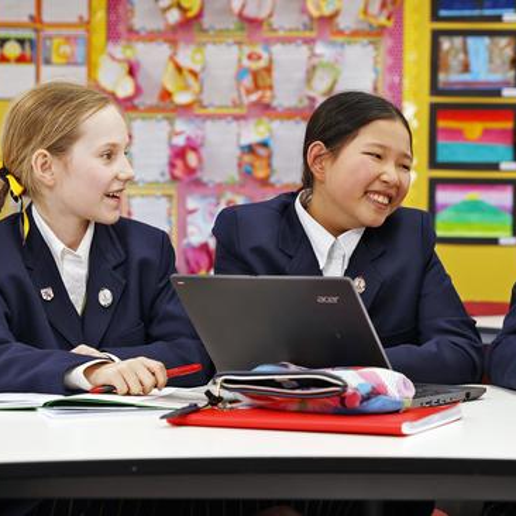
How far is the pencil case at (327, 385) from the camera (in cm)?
164.5
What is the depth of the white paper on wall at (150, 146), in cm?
503.5
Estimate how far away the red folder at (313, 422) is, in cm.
158.9
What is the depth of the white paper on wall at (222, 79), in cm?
502.0
